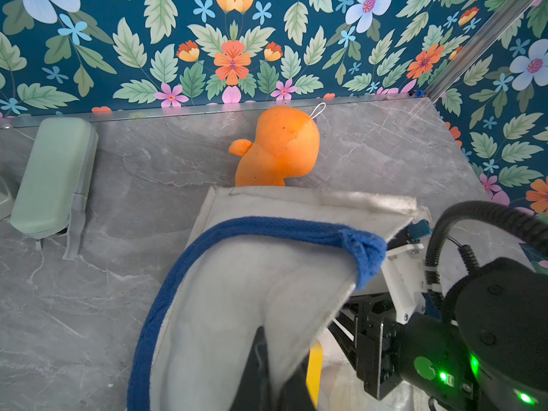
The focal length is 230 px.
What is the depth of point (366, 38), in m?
0.464
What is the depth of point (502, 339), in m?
0.106
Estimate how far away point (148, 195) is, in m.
0.385
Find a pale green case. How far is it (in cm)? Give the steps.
Position in the image: (55, 178)
Endpoints: (40, 248), (71, 117)
Span in pixels = √((71 - 40)² + (248 - 117)²) = 135 px
Real span ≈ 18.9 cm
Distance from the camera = focal length × real span / span in pixels = 230 × 18.9 / 135 = 32.2 cm
